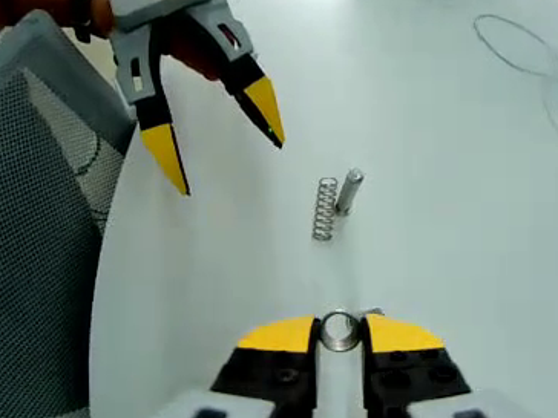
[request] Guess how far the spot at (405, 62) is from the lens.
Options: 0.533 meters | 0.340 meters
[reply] 0.340 meters
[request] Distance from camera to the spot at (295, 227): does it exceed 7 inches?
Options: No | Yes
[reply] Yes
